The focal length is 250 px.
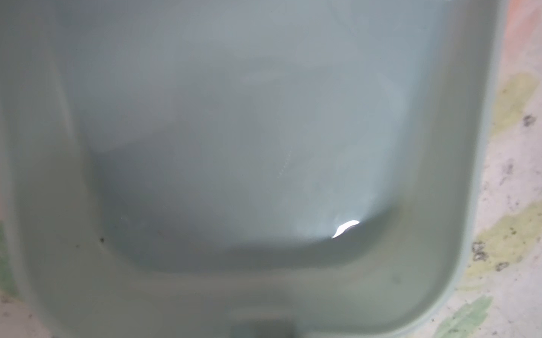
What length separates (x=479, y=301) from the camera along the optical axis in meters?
0.122

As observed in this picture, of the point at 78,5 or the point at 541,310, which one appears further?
the point at 541,310

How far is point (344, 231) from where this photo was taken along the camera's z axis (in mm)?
95

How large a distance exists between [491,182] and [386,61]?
0.223 feet

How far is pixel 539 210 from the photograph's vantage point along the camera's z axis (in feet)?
0.376

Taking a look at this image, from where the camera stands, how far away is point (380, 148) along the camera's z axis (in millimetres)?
91

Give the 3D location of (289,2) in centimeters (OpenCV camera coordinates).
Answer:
(0.5, -4.5, 7.6)

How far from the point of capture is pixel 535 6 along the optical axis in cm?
9.1

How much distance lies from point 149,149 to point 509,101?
0.129m

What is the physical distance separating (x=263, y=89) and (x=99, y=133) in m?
0.051

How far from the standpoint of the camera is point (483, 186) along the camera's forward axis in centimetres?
10.5

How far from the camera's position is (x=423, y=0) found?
0.271 feet

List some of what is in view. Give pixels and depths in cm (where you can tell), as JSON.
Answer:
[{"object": "dustpan", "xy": [243, 140]}, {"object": "speckled table", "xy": [537, 238], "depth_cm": 11.9}]

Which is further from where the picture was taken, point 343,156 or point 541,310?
point 541,310

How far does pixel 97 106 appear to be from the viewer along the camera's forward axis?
73 mm

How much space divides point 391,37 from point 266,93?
0.043 metres

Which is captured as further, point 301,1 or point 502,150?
point 502,150

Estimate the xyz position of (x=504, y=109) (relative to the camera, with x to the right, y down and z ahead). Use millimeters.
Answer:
(87, -20, 98)
